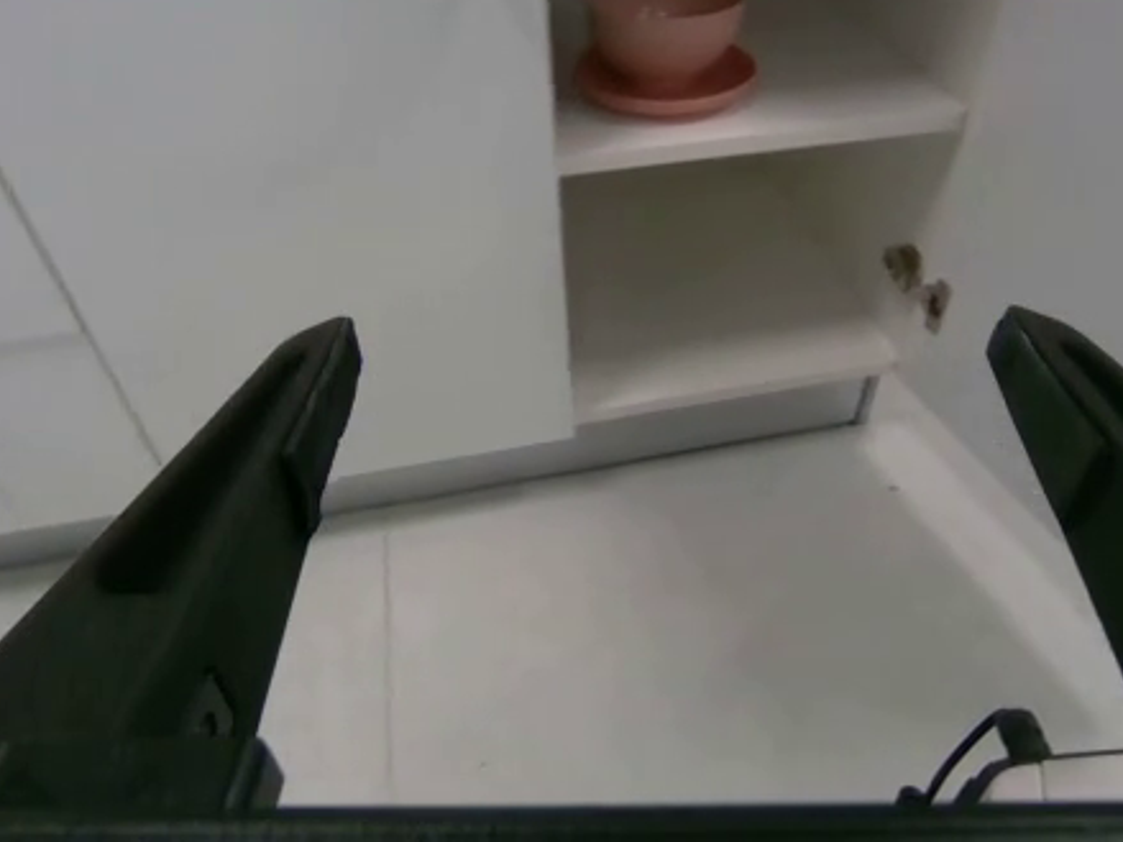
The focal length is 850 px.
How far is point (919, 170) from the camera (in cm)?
79.6
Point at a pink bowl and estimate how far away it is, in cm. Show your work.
Pixel: (671, 39)
Edge pixels: (594, 33), (735, 33)
Apparent span = 735 - 594 = 141 px
True span ~ 11.9 cm
Depth = focal length * true span / apparent span = 850 * 11.9 / 141 = 71.7 cm
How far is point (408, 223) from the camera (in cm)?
64.6
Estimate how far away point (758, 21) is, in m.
0.868
